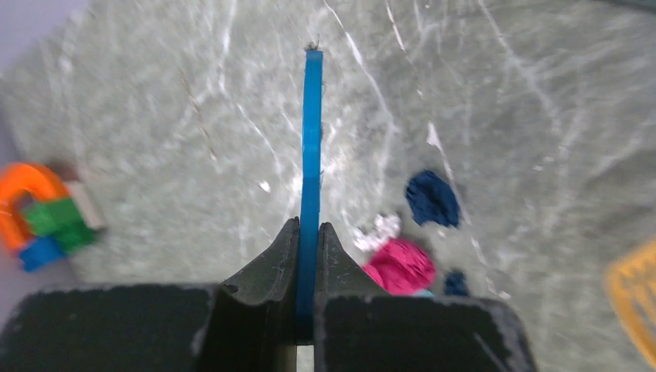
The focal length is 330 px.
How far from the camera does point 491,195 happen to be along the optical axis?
29.9 cm

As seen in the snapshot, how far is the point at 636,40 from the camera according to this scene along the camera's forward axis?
251 millimetres

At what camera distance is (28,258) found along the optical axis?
39.8cm

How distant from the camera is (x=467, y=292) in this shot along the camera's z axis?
1.038 ft

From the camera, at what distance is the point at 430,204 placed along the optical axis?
11.82 inches

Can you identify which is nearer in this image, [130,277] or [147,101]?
[147,101]

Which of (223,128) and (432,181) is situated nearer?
(432,181)

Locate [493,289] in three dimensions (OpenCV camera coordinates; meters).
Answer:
(0.157, 0.095, 0.313)

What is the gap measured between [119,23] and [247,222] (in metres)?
0.266

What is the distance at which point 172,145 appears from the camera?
1.255 feet

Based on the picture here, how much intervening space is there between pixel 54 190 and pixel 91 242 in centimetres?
8.7

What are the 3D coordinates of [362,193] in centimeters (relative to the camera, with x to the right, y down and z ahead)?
(3.5, 0.5, 33.1)

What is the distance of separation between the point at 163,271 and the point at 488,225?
380 millimetres

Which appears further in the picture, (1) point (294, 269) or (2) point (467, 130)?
(2) point (467, 130)

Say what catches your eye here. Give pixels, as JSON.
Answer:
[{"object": "thin blue brush", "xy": [312, 139]}]

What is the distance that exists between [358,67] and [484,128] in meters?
0.125

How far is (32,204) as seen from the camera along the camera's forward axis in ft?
1.362

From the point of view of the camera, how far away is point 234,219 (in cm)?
37.8
